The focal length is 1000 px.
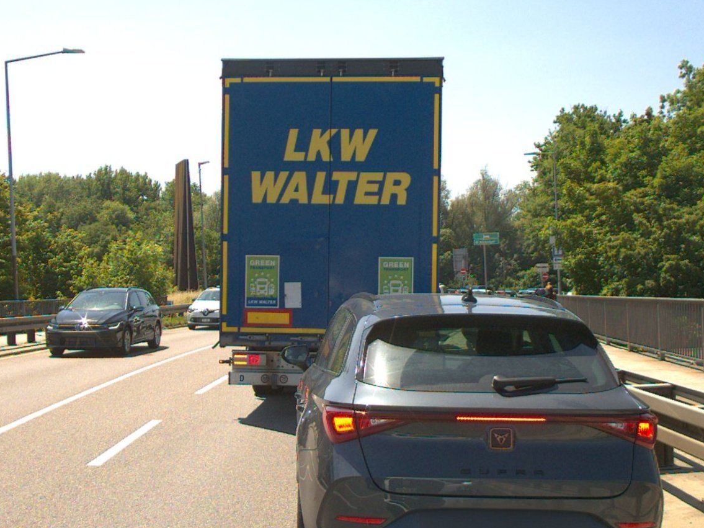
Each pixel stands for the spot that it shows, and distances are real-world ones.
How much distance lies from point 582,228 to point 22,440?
136 feet

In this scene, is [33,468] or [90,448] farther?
[90,448]

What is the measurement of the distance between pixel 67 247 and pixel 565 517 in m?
44.4

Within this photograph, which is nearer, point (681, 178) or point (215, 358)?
point (215, 358)

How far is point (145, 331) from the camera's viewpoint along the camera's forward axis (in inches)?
920

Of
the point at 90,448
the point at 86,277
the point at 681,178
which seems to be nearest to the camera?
the point at 90,448

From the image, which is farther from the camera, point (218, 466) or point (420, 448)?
point (218, 466)

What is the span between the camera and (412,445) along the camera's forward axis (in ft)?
14.2

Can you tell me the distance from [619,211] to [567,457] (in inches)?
1780

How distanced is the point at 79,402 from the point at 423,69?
607 cm

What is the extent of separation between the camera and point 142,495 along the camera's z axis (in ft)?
23.9

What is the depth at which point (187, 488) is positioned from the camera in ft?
24.6

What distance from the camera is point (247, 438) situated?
398 inches

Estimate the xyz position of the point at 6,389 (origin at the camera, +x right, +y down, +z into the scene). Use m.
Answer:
(-5.12, 1.78, 14.52)

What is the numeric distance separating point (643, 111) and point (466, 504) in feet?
185

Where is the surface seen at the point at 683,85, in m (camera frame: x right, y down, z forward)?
(21.66, -11.08, 67.45)

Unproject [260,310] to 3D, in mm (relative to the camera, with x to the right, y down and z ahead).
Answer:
(-1065, 520, 11658)

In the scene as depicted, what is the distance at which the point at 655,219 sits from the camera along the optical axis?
43.6 meters

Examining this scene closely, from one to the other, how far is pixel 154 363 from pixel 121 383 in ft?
12.9

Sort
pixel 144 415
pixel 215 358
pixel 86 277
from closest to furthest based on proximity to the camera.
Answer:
pixel 144 415 < pixel 215 358 < pixel 86 277

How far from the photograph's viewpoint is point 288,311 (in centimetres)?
1165

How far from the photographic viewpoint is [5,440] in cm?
972

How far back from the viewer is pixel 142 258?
44.3 metres
